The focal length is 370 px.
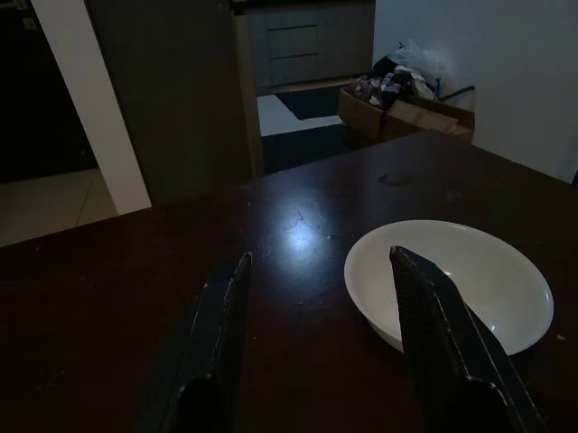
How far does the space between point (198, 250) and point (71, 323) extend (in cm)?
14.1

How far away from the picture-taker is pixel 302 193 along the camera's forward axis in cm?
52.1

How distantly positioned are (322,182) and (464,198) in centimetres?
19.6

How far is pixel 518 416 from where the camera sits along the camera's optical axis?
6.6 centimetres

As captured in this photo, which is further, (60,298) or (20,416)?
(60,298)

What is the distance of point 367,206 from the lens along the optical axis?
48.8cm

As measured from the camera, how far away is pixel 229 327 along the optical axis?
0.260 feet

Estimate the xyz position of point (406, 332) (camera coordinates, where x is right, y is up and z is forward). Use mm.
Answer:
(30, -31, 96)

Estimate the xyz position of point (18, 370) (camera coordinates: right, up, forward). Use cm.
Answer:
(-22.7, -12.9, 30.5)

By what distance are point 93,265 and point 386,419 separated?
34.0cm

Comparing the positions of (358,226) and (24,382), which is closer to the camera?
(24,382)

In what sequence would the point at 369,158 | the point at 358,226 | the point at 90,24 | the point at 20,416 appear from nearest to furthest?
the point at 20,416 < the point at 358,226 < the point at 369,158 < the point at 90,24

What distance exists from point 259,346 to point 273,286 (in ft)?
0.240

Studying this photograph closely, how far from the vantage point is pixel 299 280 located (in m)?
0.372

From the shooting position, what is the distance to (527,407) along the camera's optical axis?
0.065m

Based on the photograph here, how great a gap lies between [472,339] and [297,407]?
8.71 inches

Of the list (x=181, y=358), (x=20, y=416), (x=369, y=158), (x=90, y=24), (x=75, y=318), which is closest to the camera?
(x=181, y=358)

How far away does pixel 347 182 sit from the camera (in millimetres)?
542

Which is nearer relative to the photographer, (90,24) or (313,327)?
(313,327)

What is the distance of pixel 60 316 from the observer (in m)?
0.352

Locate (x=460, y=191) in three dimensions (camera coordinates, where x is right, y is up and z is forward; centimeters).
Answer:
(23.5, 3.3, 51.3)

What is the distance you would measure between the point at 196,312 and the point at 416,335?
52mm

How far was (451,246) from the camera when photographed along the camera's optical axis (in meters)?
0.347
